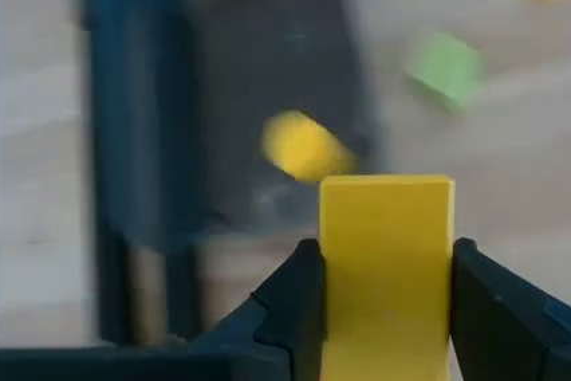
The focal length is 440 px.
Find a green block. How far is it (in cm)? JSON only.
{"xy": [447, 65], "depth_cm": 24.3}
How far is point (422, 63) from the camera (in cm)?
24.5
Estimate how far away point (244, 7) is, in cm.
31.1
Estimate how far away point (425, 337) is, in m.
0.10
